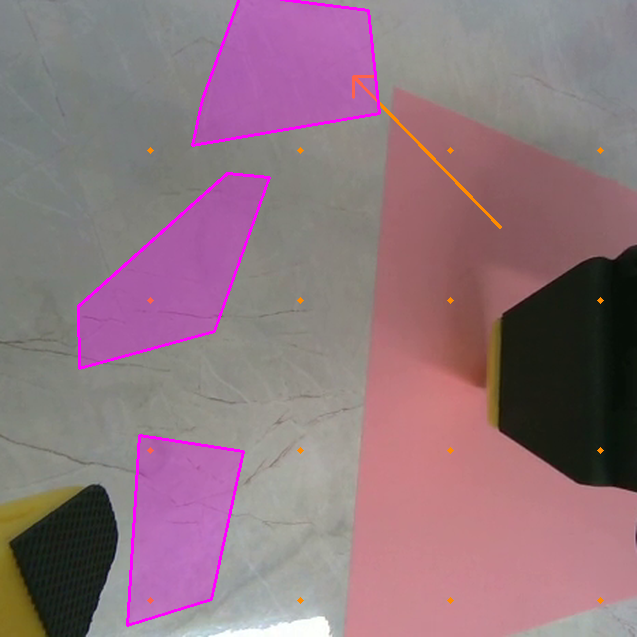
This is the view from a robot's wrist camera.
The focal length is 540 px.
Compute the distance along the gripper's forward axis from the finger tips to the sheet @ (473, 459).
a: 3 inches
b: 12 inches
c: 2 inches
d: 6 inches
a
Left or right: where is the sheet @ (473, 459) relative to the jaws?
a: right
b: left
a
